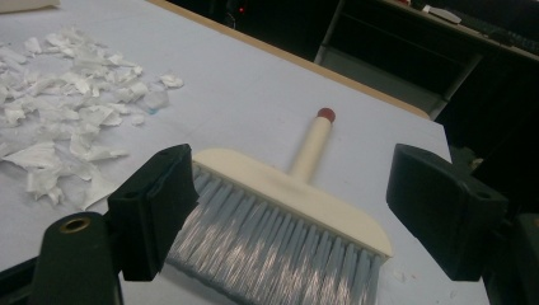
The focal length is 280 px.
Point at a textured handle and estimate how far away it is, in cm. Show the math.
Position in the image: (308, 156)
Opposite edges: (304, 140), (323, 148)
Span in pixels = √((323 - 304)² + (148 - 140)²) = 21 px
Actual span ≈ 2.1 cm
Distance = focal length · actual span / span in pixels = 280 · 2.1 / 21 = 28.0 cm
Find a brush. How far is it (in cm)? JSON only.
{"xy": [276, 243], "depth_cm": 18.6}
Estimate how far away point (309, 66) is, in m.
0.530
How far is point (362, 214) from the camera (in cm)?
21.6
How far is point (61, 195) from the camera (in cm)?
18.0
